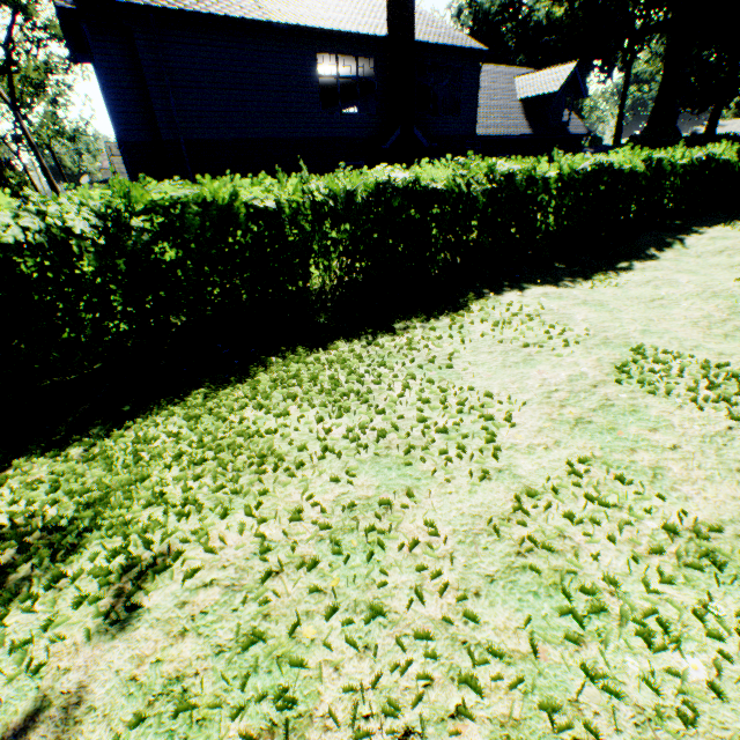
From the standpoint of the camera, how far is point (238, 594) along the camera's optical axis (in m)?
2.54

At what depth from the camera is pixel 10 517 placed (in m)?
3.25

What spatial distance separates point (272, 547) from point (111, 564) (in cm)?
126

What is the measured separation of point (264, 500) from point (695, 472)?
3744mm

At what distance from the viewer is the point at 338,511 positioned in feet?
10.1

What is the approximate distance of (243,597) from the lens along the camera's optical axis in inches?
96.5

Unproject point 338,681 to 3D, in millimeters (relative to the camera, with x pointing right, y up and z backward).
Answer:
(-177, -1735, -2061)

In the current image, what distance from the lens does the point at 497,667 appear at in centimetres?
206

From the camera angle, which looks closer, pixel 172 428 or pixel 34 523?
pixel 34 523

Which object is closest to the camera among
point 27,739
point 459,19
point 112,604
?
point 27,739

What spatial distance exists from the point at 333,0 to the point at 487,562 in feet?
68.6

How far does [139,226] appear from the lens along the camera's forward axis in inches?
231

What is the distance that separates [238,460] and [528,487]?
2636mm

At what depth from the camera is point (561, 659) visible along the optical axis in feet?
6.81

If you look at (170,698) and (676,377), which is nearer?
(170,698)

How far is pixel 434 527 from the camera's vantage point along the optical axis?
279 centimetres

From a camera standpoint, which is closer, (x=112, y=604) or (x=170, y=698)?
(x=170, y=698)

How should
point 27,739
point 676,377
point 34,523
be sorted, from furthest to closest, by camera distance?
1. point 676,377
2. point 34,523
3. point 27,739

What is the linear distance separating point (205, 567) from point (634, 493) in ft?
11.3

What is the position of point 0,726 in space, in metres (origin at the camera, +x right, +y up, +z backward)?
(-2.06, -1.98, -2.06)

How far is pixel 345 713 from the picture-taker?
6.36 ft

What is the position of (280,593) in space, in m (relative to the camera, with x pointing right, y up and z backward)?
(-0.61, -1.52, -2.52)

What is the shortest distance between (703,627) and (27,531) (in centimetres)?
500
